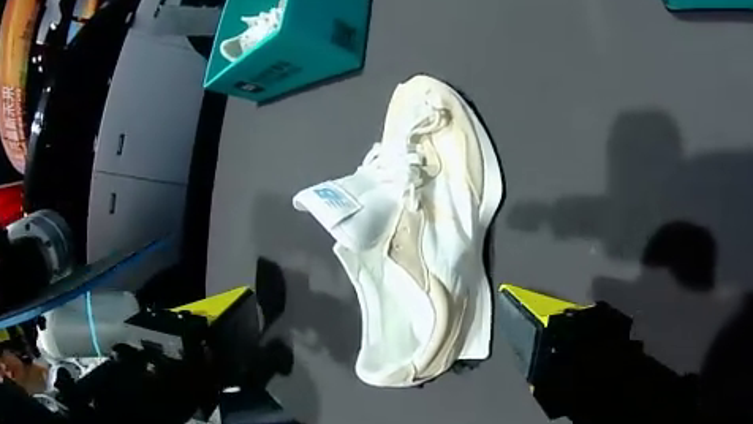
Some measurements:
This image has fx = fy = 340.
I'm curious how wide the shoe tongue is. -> 5.7 centimeters
